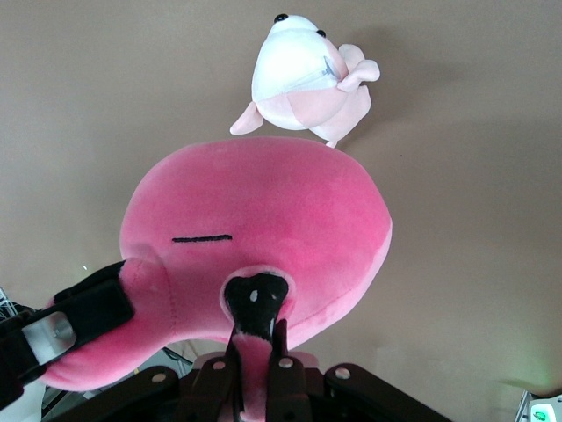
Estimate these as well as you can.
(1) How far does the pink toy near (263, 237) lie from the point of view of this shot? A rough figure will do.
Solution: 0.17 meters.
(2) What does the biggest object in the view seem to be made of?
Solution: Soft, fuzzy plush fabric
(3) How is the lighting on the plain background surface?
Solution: Dim and uneven, with soft shadows
(4) Which one is more distant from the lens: the spot at pixel (446, 402) or the spot at pixel (400, 155)?
Solution: The spot at pixel (446, 402).
(5) What is the true 3D distance from the spot at pixel (400, 155) to the pink toy near (263, 237)? A rough figure will do.
Solution: 0.37 meters.
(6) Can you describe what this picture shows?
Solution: Black gripper fingers are at a large pink plush toy with a stitched line for an eye, and a smaller white and pale pink plush lies beyond it on a plain greyish-beige surface.
